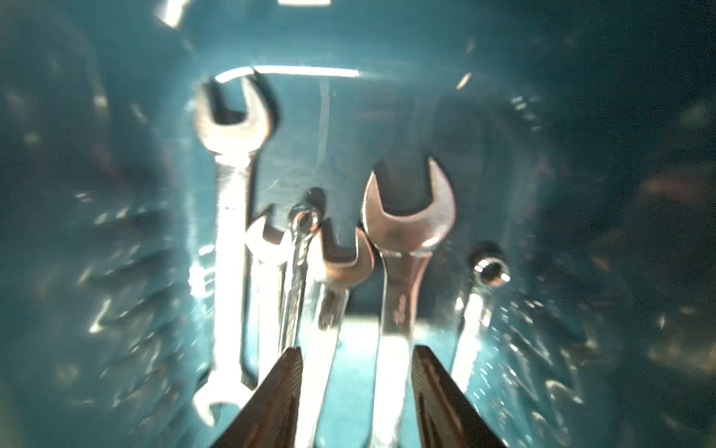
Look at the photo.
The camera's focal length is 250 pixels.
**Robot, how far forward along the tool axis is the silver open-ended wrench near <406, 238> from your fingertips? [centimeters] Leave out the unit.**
2.7

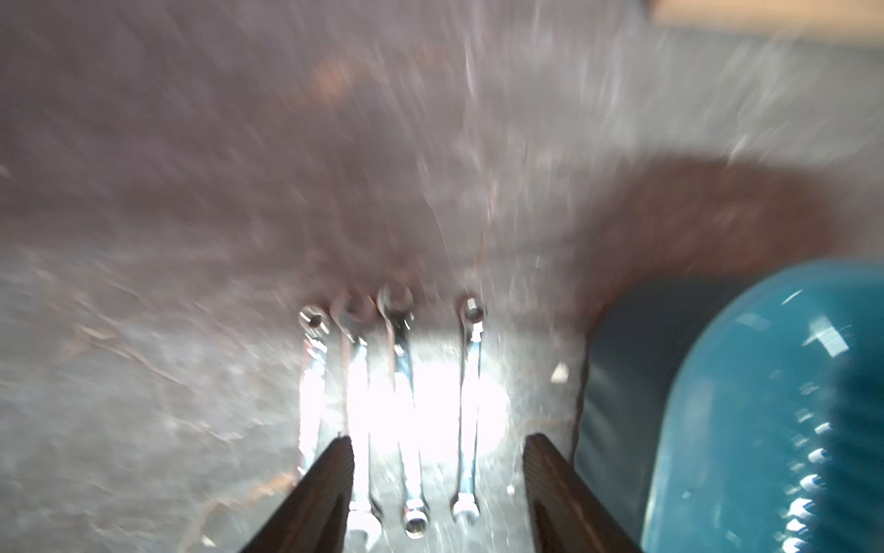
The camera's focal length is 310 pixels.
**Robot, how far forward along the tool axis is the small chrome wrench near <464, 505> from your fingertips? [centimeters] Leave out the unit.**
3.3

